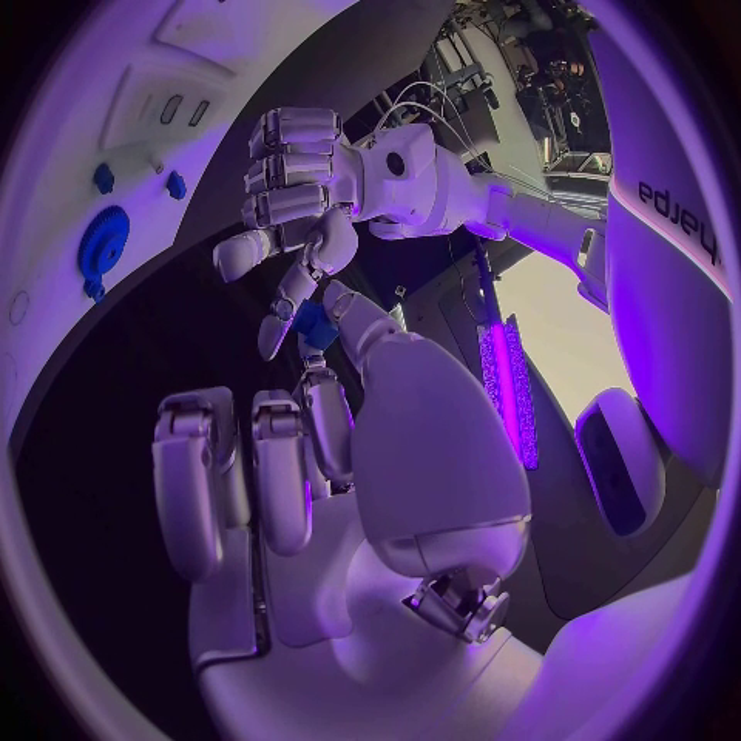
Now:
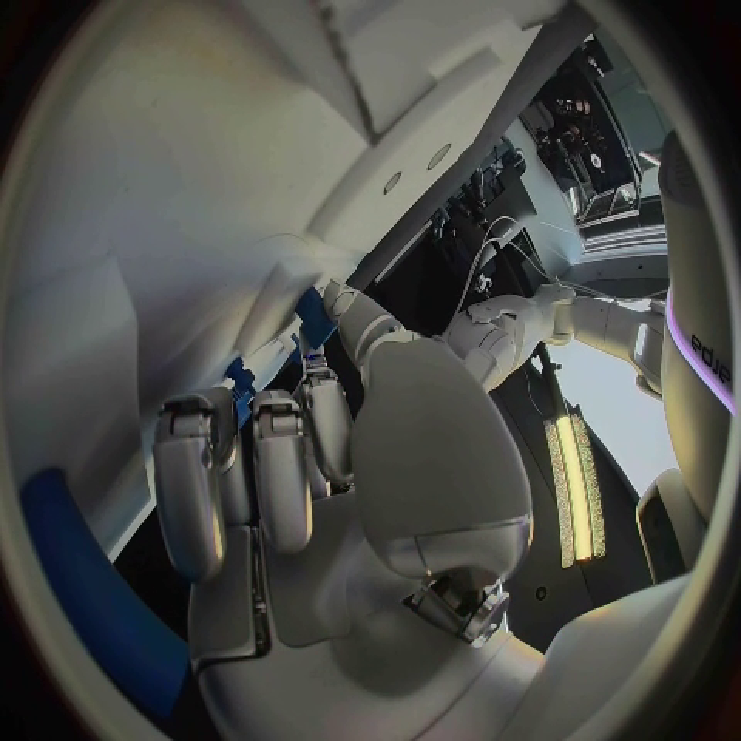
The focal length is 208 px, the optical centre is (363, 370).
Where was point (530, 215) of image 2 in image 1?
[492, 142]
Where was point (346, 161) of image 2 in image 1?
out of view
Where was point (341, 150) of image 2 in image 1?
out of view
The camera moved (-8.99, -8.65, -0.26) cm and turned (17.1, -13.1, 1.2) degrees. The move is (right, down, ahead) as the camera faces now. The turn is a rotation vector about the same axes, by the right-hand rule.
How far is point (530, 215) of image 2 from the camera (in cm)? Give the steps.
In image 1: (492, 142)
Lens distortion: too large to triangulate
Depth by eye ≈ 94.7 cm
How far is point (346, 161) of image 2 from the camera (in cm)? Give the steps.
In image 1: out of view, so can't triangulate
Depth by eye ≈ 6.7 cm
